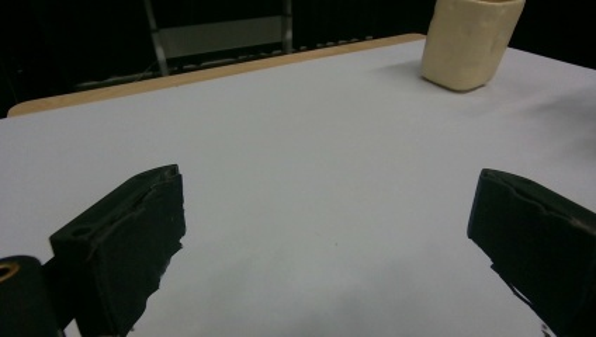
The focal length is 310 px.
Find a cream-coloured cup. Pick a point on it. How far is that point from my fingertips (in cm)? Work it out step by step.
Where the fingertips would meet: pixel (325, 186), depth ≈ 11.2 cm
Cream-coloured cup: pixel (473, 24), depth ≈ 36.1 cm
Ahead = object depth - fingertip depth = 36.1 - 11.2 = 24.9 cm
Right of the fingertips ≈ 20.0 cm
Down from the fingertips ≈ -17.9 cm
Straight-line distance = √(ahead² + right² + down²) = √(24.9² + 20.0² + (-17.9)²) = 36.6 cm
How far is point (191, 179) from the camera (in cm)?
25.9
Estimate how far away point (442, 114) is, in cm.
36.2
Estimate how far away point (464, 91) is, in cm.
41.5
